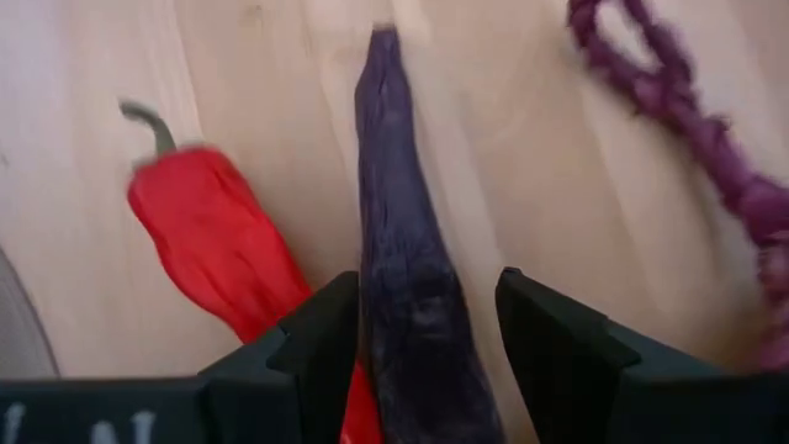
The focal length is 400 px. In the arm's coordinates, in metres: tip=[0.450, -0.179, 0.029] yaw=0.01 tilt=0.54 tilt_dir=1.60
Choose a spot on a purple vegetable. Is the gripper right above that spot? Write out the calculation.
Purple vegetable: at (401, 267)
Spot straight below the gripper: (431, 288)
Gap right in the picture ~ -0.009 m
Gap up in the picture ~ 0.006 m
Picture right, in the arm's axes = (cos(yaw), sin(yaw)) = (cos(0.01), sin(0.01)) = (1.000, 0.010)
Picture up, in the arm's axes = (-sin(yaw), cos(yaw)) = (-0.010, 1.000)
Move = gap right * picture right + gap up * picture up = -0.009 * (1.000, 0.010) + 0.006 * (-0.010, 1.000) = (-0.009, 0.006) m
Goal = tip + move = (0.450, -0.179) + (-0.009, 0.006) = (0.441, -0.173) m
Length of the move = sqrt((-0.009)**2 + 0.006**2) = 0.011 m
Lined up (within 0.02 m)? 0.011 < 0.02, so yes
